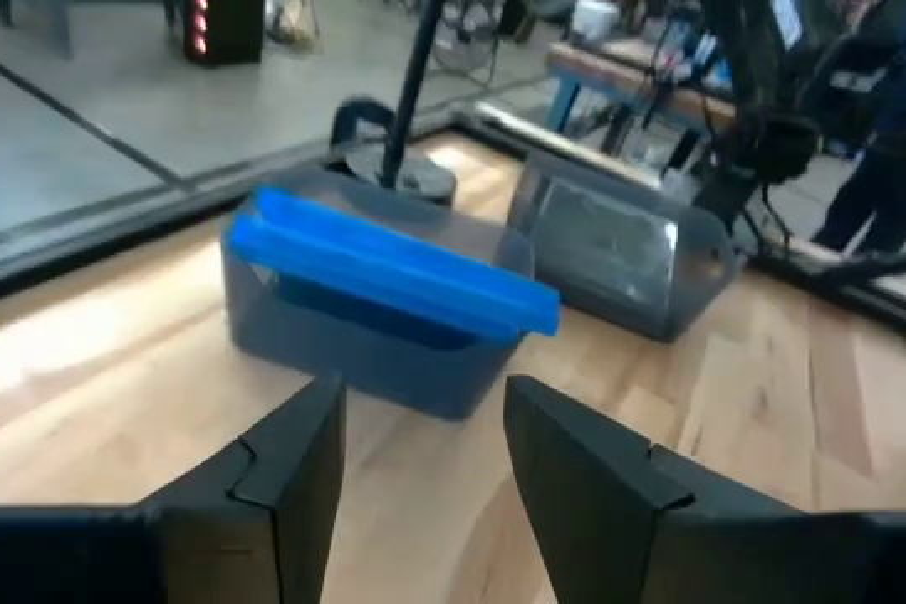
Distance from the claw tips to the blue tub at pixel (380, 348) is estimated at 8.8 in.
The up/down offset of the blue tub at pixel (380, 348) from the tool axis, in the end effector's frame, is 3.2 in down.
